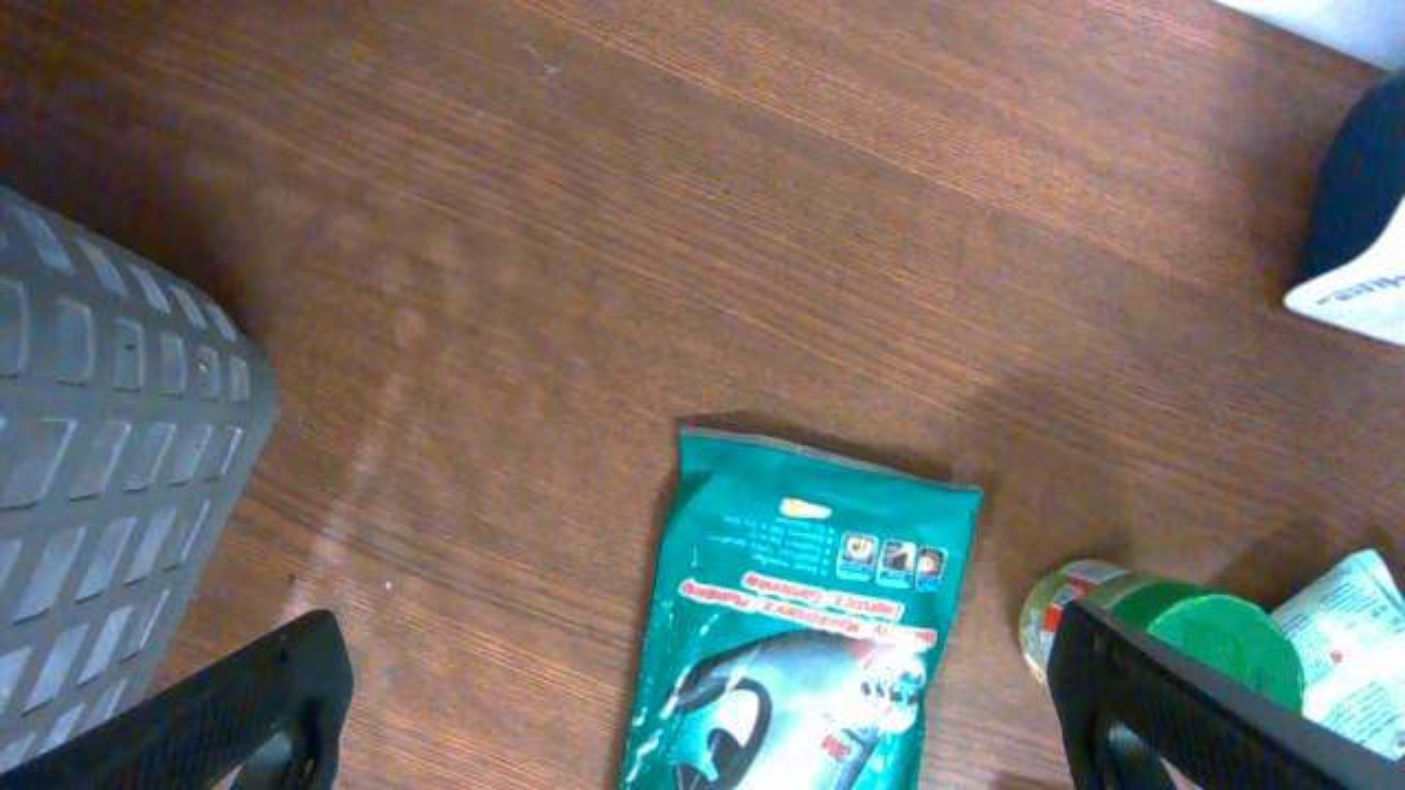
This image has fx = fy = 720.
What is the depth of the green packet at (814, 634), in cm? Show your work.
Physical size ≈ 12.8 cm
Edges: (652, 604), (937, 657)
Size in pixels = √((937 − 652)² + (657 − 604)²) = 290 px
Distance from the camera = focal length × physical size / size in pixels = 720 × 12.8 / 290 = 31.8 cm
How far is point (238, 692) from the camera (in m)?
0.073
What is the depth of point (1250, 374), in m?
0.354
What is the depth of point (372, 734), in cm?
31.9
